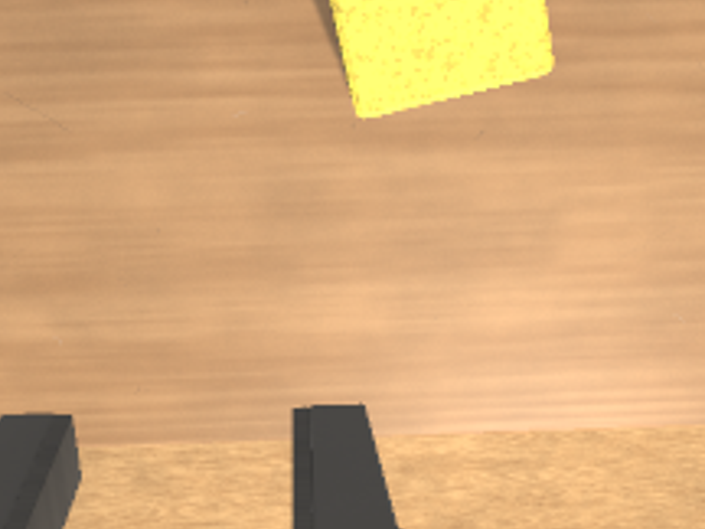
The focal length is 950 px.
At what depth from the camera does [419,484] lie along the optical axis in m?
1.484

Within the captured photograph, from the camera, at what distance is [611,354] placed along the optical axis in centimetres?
34.7

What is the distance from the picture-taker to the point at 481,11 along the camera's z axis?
10.78 inches

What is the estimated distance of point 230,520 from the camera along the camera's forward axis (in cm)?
148.7
